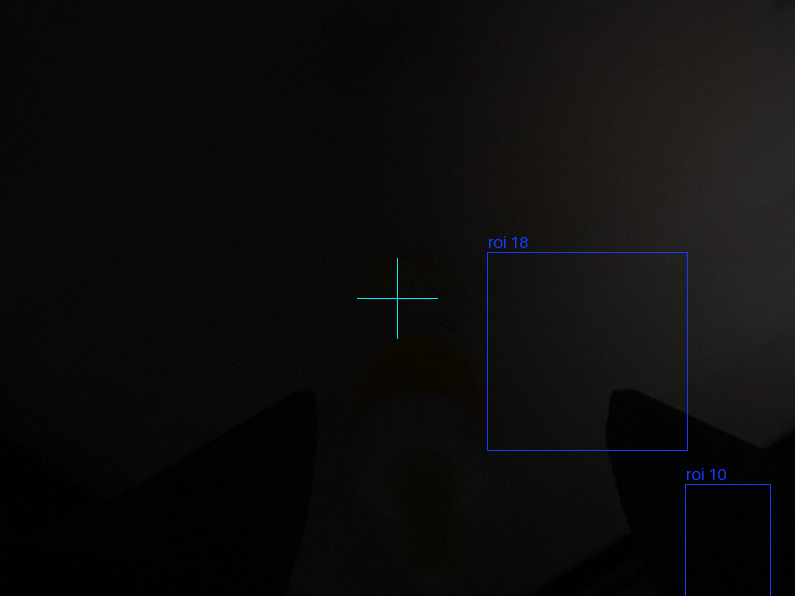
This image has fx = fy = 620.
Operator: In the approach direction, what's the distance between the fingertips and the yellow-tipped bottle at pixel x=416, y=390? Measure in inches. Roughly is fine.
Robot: Roughly 1 inch.
